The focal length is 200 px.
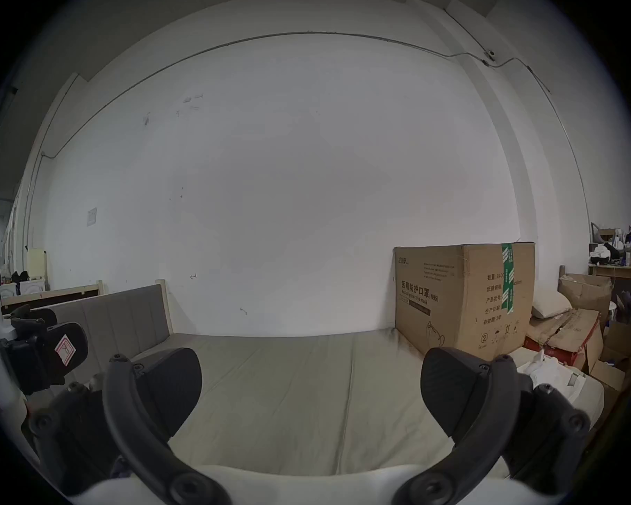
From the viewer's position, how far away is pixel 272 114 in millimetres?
1122

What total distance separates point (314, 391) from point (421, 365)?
1.490 ft

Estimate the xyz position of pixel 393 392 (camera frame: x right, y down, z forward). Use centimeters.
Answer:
(27.2, 47.6, 53.0)

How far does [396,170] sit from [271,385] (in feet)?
4.414

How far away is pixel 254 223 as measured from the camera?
1.125 metres

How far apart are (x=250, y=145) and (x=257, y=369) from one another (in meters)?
1.278

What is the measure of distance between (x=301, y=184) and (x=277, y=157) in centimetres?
23.6

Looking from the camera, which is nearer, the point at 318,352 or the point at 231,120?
the point at 318,352

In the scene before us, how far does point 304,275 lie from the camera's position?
1.132m

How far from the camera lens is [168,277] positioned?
109.8cm

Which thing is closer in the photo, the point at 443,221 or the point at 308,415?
the point at 308,415

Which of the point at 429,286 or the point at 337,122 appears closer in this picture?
the point at 429,286

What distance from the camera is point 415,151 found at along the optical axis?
1.144 m

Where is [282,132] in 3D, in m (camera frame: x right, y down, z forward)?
(-0.211, -0.787, 1.126)

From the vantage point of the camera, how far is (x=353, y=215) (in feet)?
3.747

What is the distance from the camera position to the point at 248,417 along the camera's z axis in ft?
1.429

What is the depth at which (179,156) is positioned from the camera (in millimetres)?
1106

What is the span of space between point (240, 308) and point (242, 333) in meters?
0.161

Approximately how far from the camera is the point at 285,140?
1128 millimetres

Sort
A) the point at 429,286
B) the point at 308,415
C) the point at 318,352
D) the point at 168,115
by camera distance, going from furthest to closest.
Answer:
the point at 168,115 → the point at 318,352 → the point at 429,286 → the point at 308,415

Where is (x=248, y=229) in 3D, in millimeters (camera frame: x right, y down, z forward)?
(-397, -136, 1124)

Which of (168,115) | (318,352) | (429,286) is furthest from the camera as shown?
(168,115)

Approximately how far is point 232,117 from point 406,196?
51.56 inches
